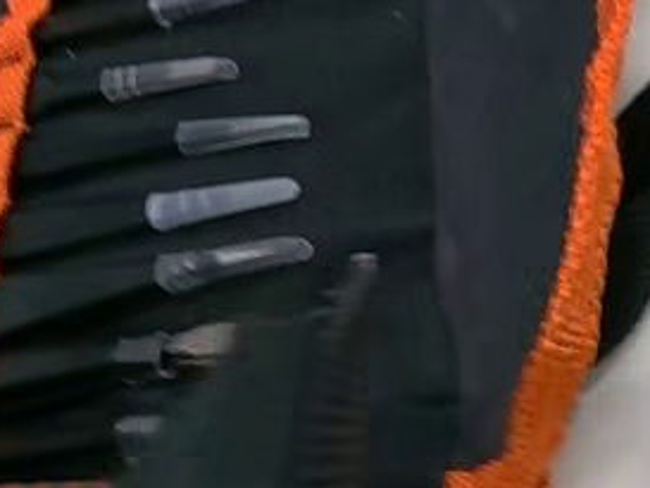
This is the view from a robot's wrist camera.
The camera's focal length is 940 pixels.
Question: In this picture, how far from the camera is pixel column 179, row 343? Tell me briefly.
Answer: Pixel column 179, row 343 is at a depth of 14.2 cm.

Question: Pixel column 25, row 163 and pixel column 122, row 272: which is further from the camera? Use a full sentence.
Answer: Of pixel column 25, row 163 and pixel column 122, row 272, the one sitting further away is pixel column 25, row 163.

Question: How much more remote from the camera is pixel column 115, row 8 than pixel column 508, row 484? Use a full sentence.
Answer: Measured from the camera, pixel column 115, row 8 sits behind pixel column 508, row 484 by 7.1 cm.

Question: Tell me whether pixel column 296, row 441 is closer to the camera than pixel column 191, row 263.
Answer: Yes

